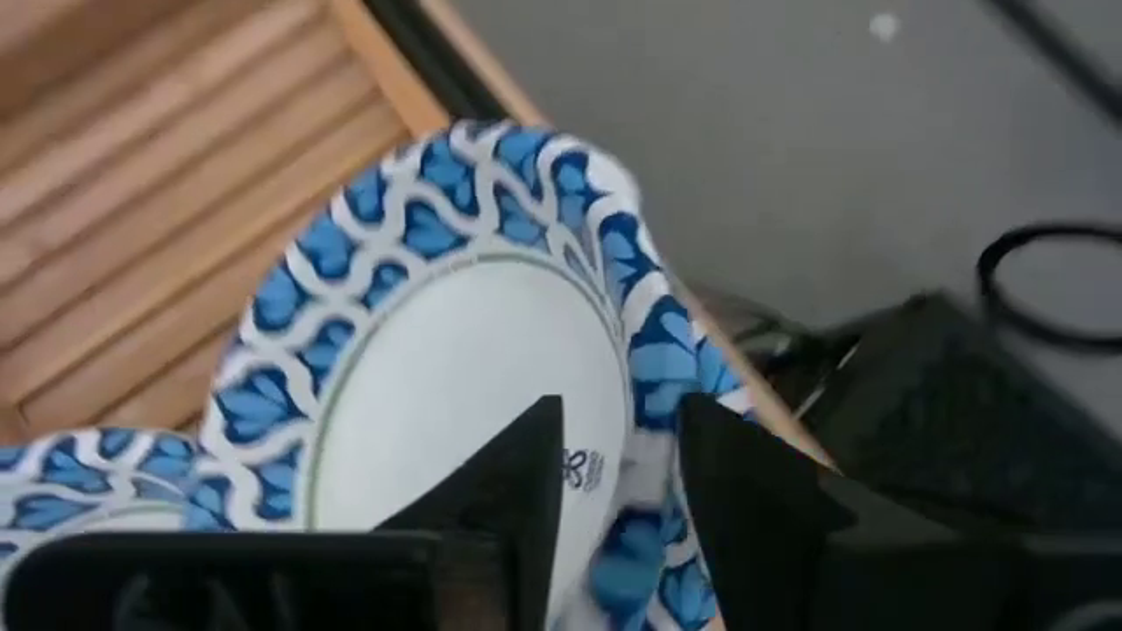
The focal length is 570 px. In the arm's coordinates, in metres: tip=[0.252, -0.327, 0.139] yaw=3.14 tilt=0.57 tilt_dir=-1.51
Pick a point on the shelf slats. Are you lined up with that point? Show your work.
Shelf slats: pixel (156, 158)
Going straight down, the gripper lands at: (602, 427)
Gap right in the image: about -0.214 m
Gap up in the image: about 0.127 m
Image right, in the arm's axes = (cos(yaw), sin(yaw)) = (cos(3.14), sin(3.14)) = (-1.000, 0.002)
Image up, in the arm's axes = (-sin(yaw), cos(yaw)) = (-0.002, -1.000)
Move = gap right * image right + gap up * image up = -0.214 * (-1.000, 0.002) + 0.127 * (-0.002, -1.000) = (0.214, -0.127) m
Target = tip + move = (0.252, -0.327) + (0.214, -0.127) = (0.466, -0.454) m
Distance to move = sqrt(0.214^2 + (-0.127)^2) = 0.249 m
Lined up (within 0.02 m)? 0.249 >= 0.02, so no
